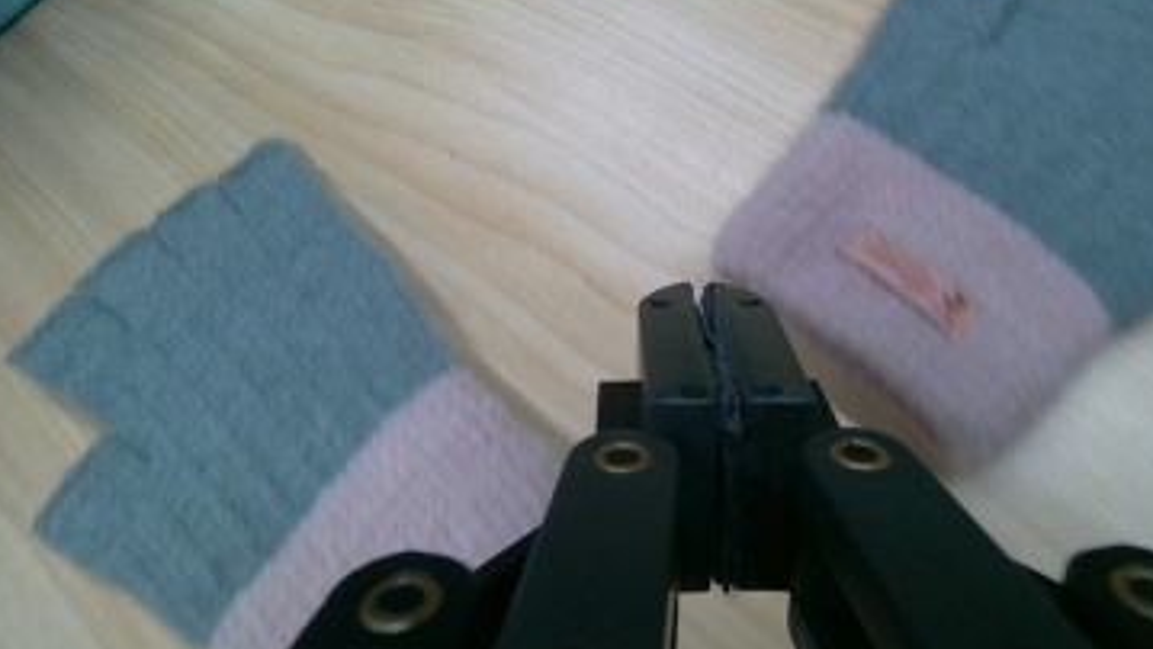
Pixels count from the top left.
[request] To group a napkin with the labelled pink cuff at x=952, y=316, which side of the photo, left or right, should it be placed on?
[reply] right
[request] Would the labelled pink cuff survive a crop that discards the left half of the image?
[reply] yes
